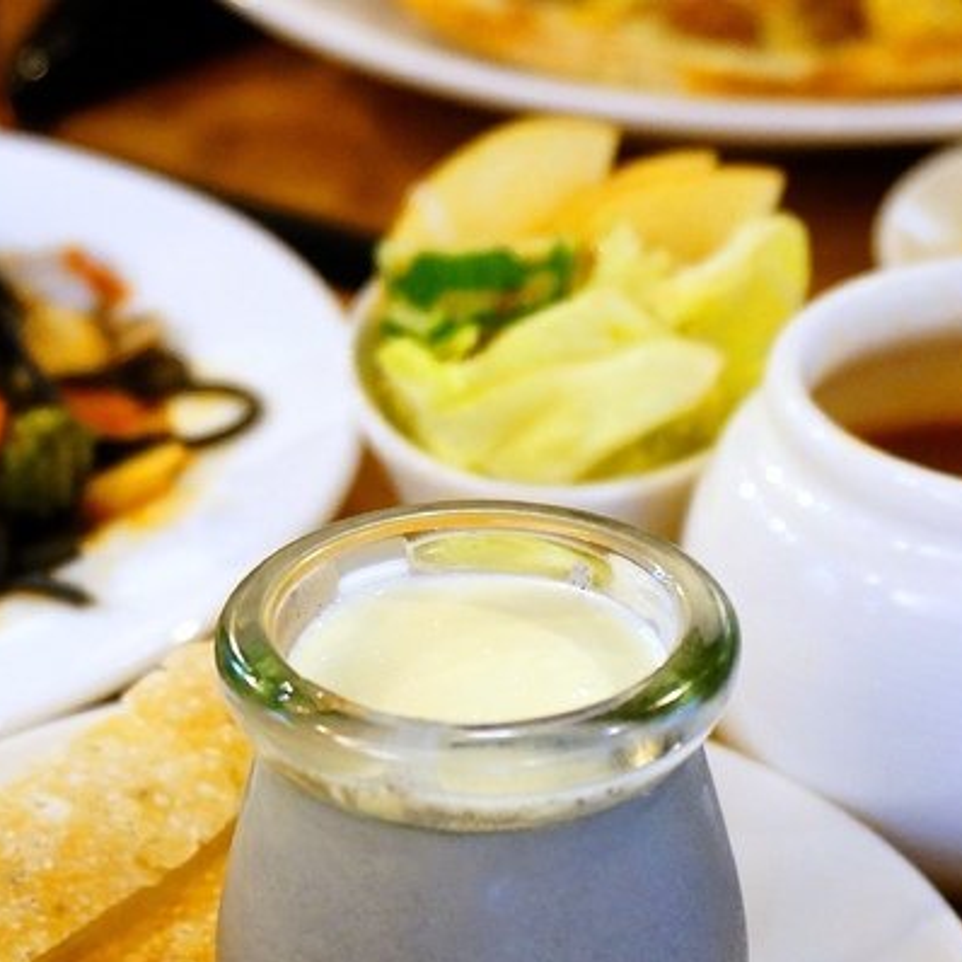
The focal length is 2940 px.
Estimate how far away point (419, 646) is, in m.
0.333
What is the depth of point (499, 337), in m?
0.481
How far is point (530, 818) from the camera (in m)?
0.312
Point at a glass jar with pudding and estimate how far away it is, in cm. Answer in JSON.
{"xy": [477, 912], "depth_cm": 31.7}
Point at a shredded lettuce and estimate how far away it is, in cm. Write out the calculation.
Pixel: (583, 354)
Endpoints: (380, 400), (801, 300)
Span in pixels = √((801 − 380)² + (400 − 300)²) = 433 px
Actual span ≈ 7.0 cm
Depth = focal length × actual span ÷ span in pixels = 2940 × 7.0 ÷ 433 = 47.5 cm
